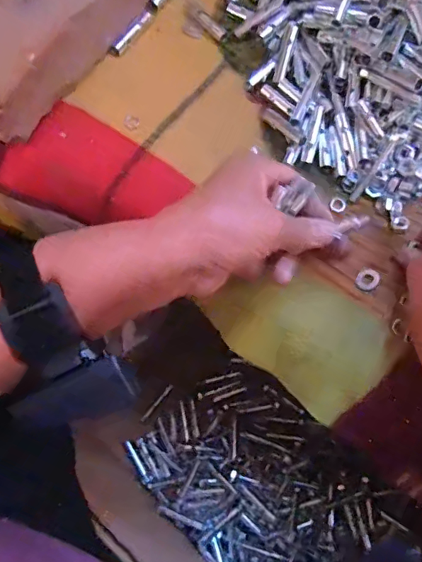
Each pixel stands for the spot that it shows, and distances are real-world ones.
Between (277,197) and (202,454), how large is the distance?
36.3 cm

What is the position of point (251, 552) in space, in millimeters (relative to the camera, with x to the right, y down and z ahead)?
(44, 297, 515)

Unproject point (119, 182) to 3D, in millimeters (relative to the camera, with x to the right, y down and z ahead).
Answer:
(-71, -76, 383)

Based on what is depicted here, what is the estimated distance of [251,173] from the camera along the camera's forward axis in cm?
29.7

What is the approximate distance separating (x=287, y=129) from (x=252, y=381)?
312 millimetres

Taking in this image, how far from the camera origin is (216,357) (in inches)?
23.30

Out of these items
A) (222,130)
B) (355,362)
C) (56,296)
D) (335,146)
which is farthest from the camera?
(222,130)

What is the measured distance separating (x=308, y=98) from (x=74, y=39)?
0.19m

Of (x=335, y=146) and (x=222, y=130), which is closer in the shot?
(x=335, y=146)

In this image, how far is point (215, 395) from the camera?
0.58 m

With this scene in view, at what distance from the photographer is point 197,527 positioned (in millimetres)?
525

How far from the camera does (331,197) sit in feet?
1.24

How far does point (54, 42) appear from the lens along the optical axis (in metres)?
0.37

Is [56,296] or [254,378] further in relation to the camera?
[254,378]

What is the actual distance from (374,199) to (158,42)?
23.3cm

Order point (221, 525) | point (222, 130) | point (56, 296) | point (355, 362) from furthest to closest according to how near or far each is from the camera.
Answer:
1. point (221, 525)
2. point (222, 130)
3. point (355, 362)
4. point (56, 296)

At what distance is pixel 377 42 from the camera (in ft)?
1.20

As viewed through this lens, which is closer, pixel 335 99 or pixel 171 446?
pixel 335 99

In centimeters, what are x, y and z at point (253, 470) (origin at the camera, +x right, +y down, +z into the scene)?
(4.9, 21.8, 54.5)

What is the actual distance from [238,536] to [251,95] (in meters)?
0.45

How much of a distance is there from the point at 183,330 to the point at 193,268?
12.29 inches

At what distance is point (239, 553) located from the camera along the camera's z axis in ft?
1.72

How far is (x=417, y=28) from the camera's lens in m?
0.36
